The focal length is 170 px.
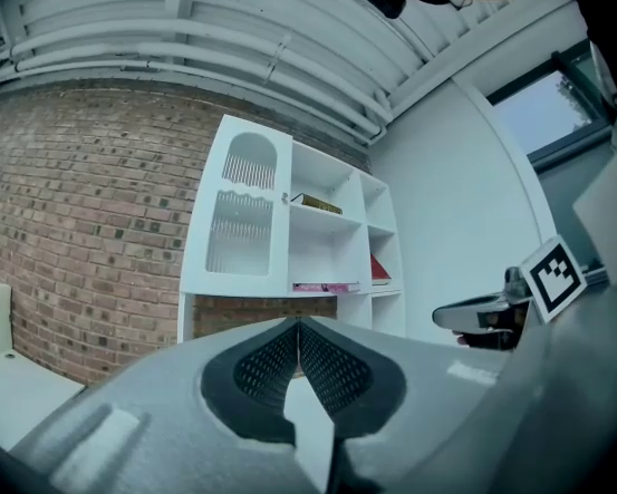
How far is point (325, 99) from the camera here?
3.066 ft

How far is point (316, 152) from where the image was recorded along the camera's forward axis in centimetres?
73.1

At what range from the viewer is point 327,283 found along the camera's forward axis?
2.046 ft

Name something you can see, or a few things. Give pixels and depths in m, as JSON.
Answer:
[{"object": "door", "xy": [239, 220], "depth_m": 0.488}]

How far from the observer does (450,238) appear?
0.93m

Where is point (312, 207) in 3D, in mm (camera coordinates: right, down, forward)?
(18, -152, 643)

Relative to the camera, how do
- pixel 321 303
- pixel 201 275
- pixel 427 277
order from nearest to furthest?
pixel 201 275 < pixel 321 303 < pixel 427 277

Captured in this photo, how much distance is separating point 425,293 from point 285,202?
1124 millimetres

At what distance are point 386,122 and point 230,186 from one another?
4.461ft

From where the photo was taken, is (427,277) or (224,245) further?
(427,277)

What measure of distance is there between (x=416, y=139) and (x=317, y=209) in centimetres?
121.9

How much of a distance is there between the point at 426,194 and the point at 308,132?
103.5cm

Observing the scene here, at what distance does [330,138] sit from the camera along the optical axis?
1311 mm

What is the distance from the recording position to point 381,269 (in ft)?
3.00

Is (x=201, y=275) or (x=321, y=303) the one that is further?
(x=321, y=303)

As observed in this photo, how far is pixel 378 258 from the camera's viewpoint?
3.270 feet

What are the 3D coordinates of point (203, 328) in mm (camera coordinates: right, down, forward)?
(-442, 356, 618)

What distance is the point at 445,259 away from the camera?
3.098 ft
